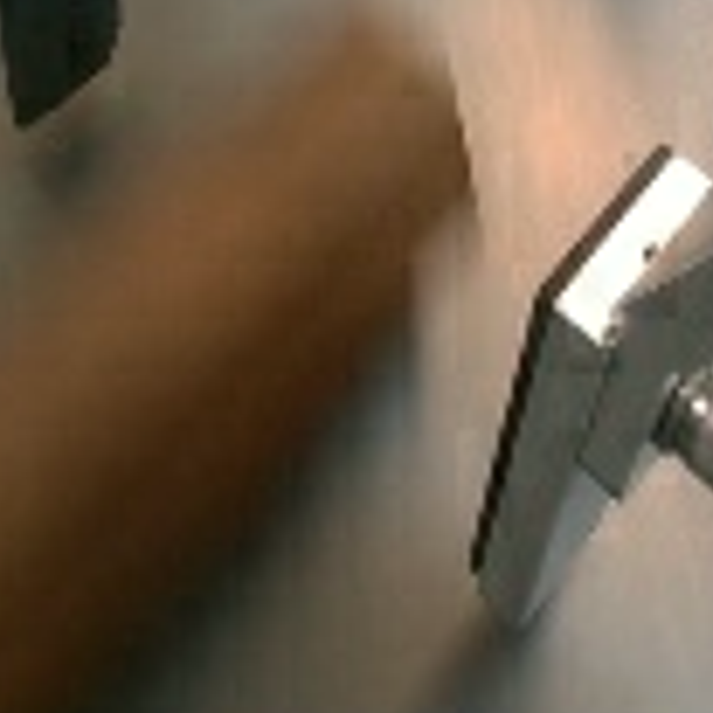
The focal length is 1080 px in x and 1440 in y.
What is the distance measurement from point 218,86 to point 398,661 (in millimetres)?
82

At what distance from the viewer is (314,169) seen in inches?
5.21

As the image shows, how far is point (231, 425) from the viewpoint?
0.413 feet

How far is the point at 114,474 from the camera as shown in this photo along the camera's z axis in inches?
4.51

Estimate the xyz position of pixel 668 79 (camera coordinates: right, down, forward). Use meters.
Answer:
(0.051, -0.034, 0.191)

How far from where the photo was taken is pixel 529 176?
0.582 ft

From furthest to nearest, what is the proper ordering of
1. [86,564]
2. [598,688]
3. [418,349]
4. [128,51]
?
[128,51] > [418,349] > [598,688] > [86,564]

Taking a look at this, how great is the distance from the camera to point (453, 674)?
134mm

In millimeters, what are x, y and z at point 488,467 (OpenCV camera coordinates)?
(17, 11, 149)

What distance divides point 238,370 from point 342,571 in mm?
27

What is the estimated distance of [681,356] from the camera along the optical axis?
106mm

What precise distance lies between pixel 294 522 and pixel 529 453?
0.03 metres

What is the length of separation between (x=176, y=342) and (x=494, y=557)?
4.4cm

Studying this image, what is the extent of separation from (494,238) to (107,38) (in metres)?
0.07

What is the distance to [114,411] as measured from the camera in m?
0.12

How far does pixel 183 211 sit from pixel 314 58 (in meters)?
0.03

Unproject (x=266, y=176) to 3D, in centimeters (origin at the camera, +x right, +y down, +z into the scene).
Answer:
(-1.1, -1.6, 13.0)

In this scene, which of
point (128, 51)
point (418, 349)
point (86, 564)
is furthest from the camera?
point (128, 51)

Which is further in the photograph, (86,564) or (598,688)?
(598,688)

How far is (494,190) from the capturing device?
0.17 m

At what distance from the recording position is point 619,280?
11.2 centimetres

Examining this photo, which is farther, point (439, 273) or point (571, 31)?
point (571, 31)

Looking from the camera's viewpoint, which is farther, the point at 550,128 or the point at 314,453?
the point at 550,128
